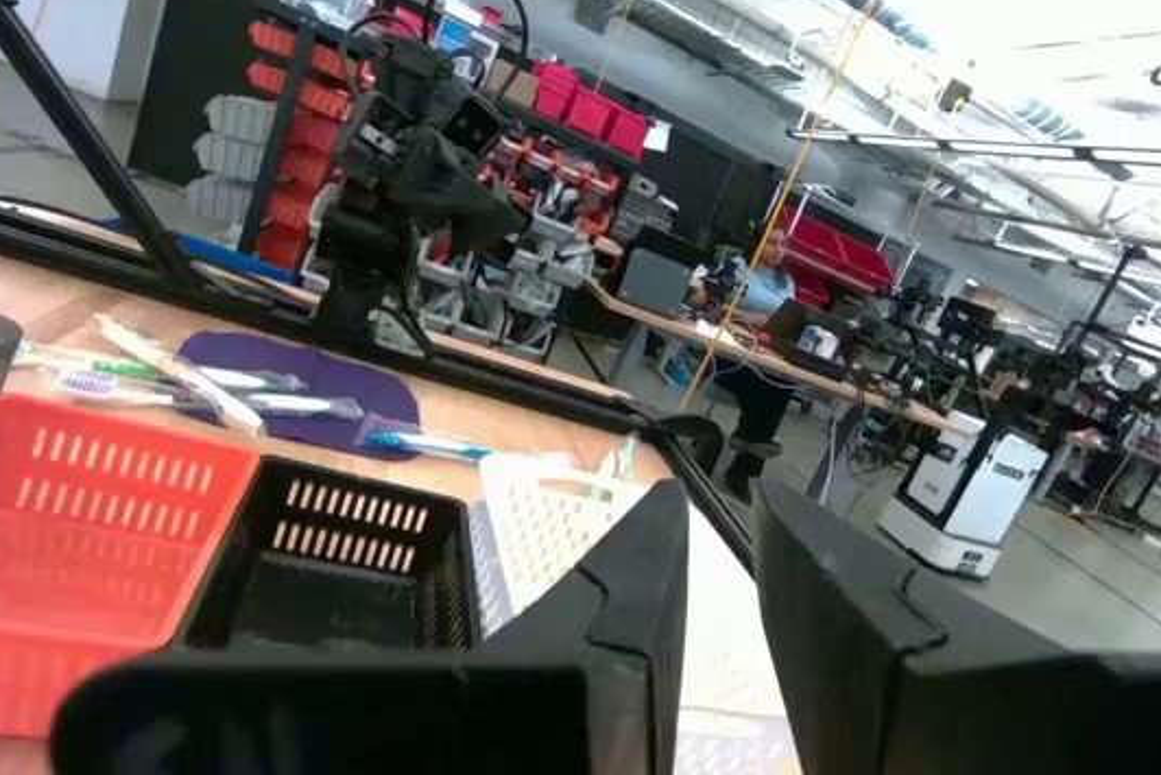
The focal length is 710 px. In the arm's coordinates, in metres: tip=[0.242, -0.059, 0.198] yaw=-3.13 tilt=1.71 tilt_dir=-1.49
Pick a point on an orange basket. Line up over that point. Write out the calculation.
Orange basket: pixel (92, 498)
Spot straight below the gripper: below the image
Gap right in the image ≈ -0.231 m
Gap up in the image ≈ 0.223 m
Image right, in the arm's axes = (cos(yaw), sin(yaw)) = (cos(-3.13), sin(-3.13)) = (-1.000, -0.012)
Image up, in the arm's axes = (-sin(yaw), cos(yaw)) = (0.012, -1.000)
Move = gap right × image right + gap up × image up = -0.231 × (-1.000, -0.012) + 0.223 × (0.012, -1.000) = (0.234, -0.220) m
Goal = tip + move = (0.242, -0.059) + (0.234, -0.220) = (0.476, -0.279) m
Length of the move = √(0.234² + (-0.220)²) = 0.321 m
Lined up before moving (within 0.02 m)? 0.321 ≥ 0.02, so no
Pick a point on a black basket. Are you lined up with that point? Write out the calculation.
Black basket: pixel (341, 575)
Spot straight below the gripper: below the image
Gap right in the image ≈ -0.112 m
Gap up in the image ≈ 0.256 m
Image right, in the arm's axes = (cos(yaw), sin(yaw)) = (cos(-3.13), sin(-3.13)) = (-1.000, -0.012)
Image up, in the arm's axes = (-sin(yaw), cos(yaw)) = (0.012, -1.000)
Move = gap right × image right + gap up × image up = -0.112 × (-1.000, -0.012) + 0.256 × (0.012, -1.000) = (0.115, -0.255) m
Goal = tip + move = (0.242, -0.059) + (0.115, -0.255) = (0.357, -0.314) m
Length of the move = √(0.115² + (-0.255)²) = 0.280 m
Lined up (within 0.02 m)? 0.280 ≥ 0.02, so no
